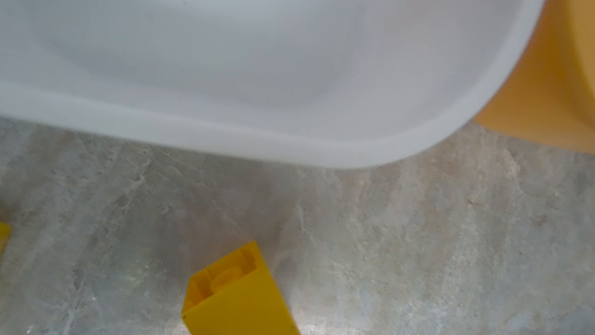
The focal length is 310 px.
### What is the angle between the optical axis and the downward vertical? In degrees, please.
15

